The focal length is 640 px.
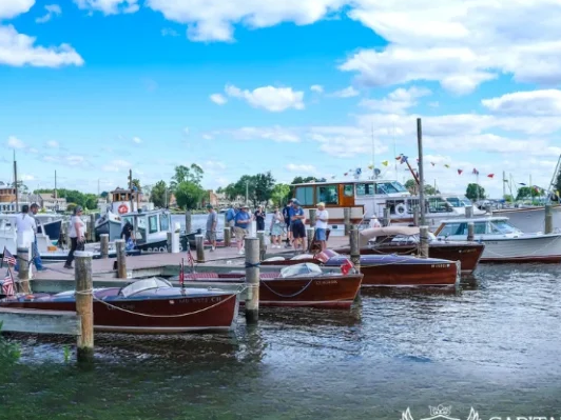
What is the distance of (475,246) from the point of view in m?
22.2

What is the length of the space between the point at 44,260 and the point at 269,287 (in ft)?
34.2

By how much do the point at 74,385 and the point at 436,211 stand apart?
2624cm

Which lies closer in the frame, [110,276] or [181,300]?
[181,300]

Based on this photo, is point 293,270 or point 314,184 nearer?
point 293,270

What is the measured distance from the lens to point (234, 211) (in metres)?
25.9

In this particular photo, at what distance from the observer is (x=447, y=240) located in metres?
24.5

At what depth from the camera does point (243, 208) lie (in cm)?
2389

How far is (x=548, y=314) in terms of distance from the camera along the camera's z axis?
14.7 m

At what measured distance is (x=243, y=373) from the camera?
10.4m

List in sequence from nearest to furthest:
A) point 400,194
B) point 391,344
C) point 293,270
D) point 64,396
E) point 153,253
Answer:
1. point 64,396
2. point 391,344
3. point 293,270
4. point 153,253
5. point 400,194

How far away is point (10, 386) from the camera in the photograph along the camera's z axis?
32.3 feet

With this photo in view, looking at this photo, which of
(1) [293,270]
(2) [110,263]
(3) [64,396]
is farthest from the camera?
(2) [110,263]

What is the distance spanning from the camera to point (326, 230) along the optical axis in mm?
23669

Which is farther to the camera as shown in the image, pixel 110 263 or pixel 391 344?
pixel 110 263

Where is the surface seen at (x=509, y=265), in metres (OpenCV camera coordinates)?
(9.18, 2.24, 25.31)

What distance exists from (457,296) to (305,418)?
1066cm

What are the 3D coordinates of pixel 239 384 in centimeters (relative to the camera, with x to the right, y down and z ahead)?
(-62, 269, 980)

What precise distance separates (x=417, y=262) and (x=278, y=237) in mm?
8427

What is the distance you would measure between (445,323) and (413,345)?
2361 mm

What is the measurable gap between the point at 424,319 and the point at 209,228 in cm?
1271

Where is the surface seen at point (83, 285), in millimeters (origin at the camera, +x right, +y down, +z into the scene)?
(-3330, 1289, 10925)

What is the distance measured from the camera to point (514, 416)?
317 inches
